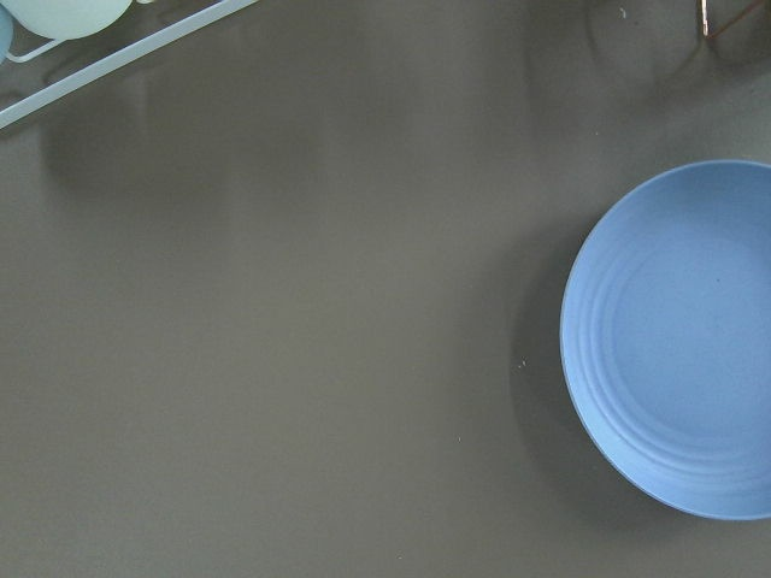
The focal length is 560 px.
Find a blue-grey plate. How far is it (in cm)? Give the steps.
Location: (665, 331)
Edge pixels: (665, 172), (665, 502)
Span in the image = 502 − 172 = 330 px
Physical span ≈ 20.7 cm
Distance = focal length × physical span / span in the image = 560 × 20.7 / 330 = 35.1 cm
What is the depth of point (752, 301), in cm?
37.7
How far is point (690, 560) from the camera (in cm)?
36.9
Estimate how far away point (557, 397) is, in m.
0.37
